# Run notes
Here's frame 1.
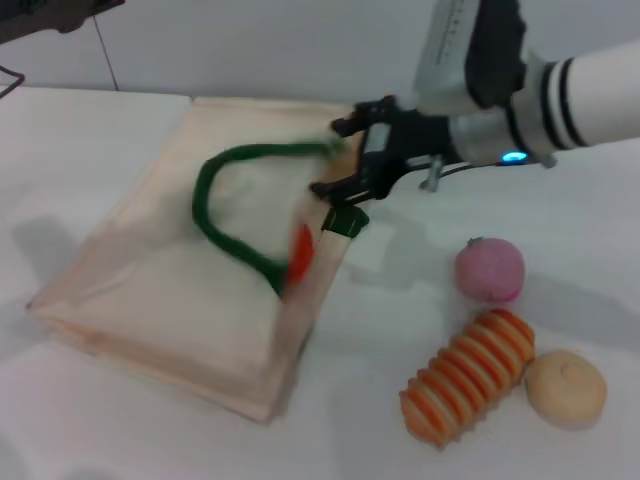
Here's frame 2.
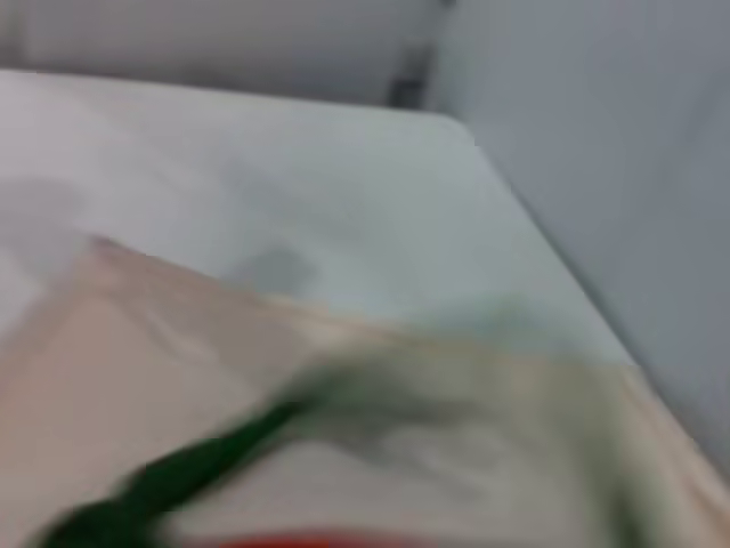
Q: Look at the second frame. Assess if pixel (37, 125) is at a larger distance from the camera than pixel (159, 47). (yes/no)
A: no
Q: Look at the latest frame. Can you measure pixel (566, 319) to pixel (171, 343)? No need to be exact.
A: 279 mm
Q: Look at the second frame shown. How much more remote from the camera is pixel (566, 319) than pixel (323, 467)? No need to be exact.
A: 154 mm
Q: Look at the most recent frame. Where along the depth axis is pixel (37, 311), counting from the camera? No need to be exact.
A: 390 mm
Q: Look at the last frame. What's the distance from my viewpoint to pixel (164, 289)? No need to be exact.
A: 426 mm
